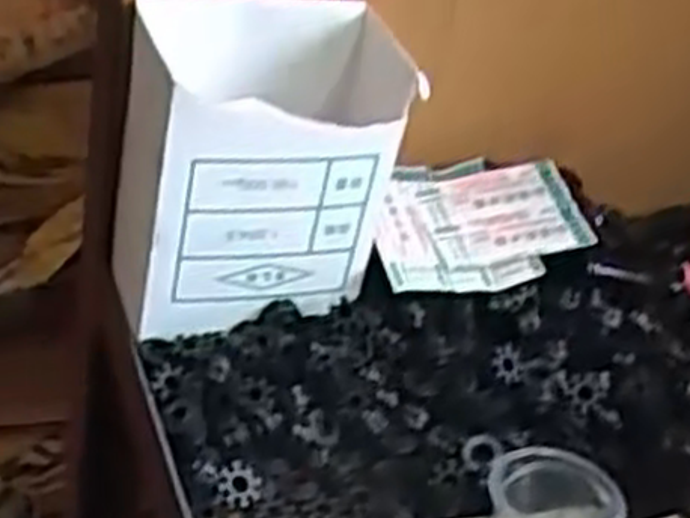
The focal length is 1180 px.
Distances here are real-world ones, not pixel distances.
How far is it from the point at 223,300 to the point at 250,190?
0.066m

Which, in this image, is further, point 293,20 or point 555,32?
point 555,32

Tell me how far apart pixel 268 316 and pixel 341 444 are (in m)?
0.080

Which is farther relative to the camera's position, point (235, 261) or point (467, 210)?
point (467, 210)

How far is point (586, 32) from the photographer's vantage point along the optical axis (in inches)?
26.82

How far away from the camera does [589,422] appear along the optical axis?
0.556 metres

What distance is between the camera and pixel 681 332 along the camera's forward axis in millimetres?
603

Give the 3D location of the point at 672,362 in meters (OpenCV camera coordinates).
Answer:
(0.159, 0.051, 0.591)

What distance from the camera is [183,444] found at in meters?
0.519

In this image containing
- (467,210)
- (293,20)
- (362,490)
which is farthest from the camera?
(467,210)

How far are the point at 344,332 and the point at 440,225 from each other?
0.087 m

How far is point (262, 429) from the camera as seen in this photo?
0.536 metres

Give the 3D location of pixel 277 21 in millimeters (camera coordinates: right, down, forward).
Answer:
(-33, -115, 576)

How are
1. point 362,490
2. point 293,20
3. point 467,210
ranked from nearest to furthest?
point 362,490 < point 293,20 < point 467,210

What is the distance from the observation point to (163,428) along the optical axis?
0.533 m

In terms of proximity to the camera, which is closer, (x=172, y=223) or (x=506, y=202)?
(x=172, y=223)

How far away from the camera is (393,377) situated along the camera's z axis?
0.572 metres

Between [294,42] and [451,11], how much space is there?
0.102 meters

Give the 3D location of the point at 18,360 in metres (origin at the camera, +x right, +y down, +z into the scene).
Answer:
(-0.329, 0.102, 1.165)

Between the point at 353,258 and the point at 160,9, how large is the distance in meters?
0.152

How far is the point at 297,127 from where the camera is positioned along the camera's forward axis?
52.8cm

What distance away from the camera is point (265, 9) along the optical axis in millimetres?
571

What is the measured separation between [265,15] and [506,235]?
173 mm
